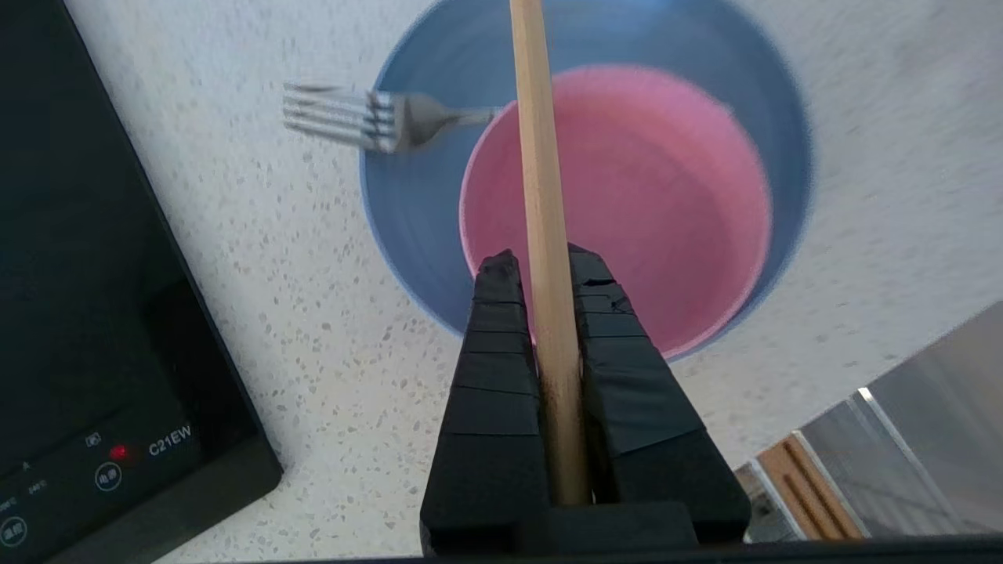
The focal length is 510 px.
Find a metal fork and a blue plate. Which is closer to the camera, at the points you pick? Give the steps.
Metal fork: at (385, 122), depth ≈ 22.1 cm
Blue plate: at (694, 37), depth ≈ 25.0 cm
Depths: 22.1 < 25.0
Answer: metal fork
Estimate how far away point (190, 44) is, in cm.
27.4
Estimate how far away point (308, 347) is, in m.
0.245
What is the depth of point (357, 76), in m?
0.269
